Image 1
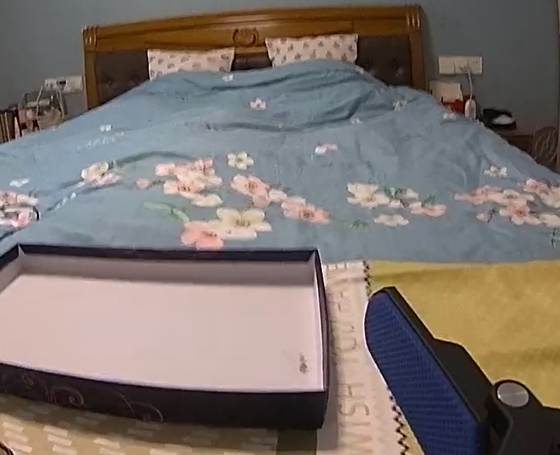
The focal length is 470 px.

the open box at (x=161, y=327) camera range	36cm.
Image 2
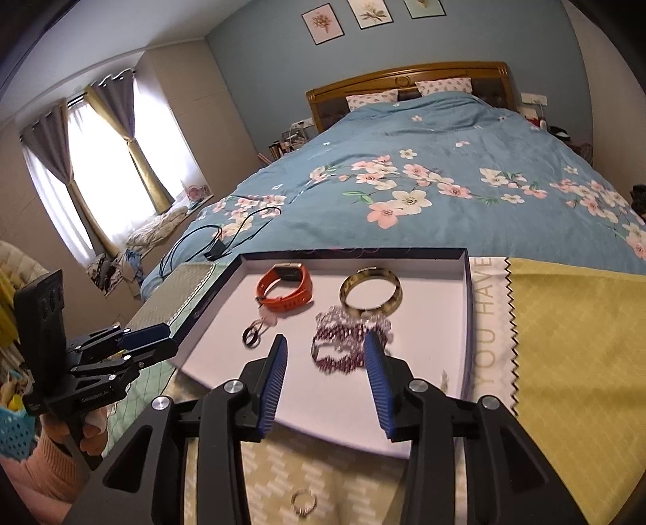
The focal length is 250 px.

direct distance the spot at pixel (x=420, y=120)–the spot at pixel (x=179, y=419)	163cm.
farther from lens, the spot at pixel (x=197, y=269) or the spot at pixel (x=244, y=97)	The spot at pixel (x=244, y=97).
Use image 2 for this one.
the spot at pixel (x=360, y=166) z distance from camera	67cm.
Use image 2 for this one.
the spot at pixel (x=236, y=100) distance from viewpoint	219cm.
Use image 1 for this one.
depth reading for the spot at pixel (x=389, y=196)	94cm.
